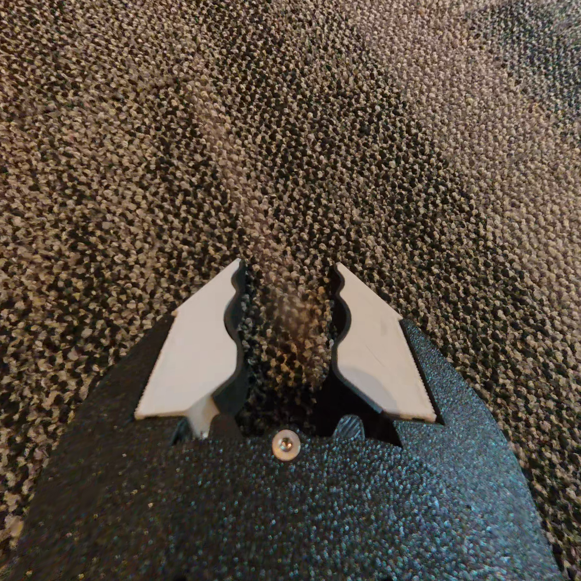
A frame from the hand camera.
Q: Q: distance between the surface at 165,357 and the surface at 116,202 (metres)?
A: 0.134 metres
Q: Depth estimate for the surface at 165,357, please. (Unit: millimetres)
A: 77 millimetres
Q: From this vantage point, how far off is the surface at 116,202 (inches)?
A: 6.2 inches
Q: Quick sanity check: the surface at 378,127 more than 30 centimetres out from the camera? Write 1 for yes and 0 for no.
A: 0
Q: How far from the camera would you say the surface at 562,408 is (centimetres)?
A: 14.0 centimetres
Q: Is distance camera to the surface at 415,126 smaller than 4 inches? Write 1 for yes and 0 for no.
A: 0
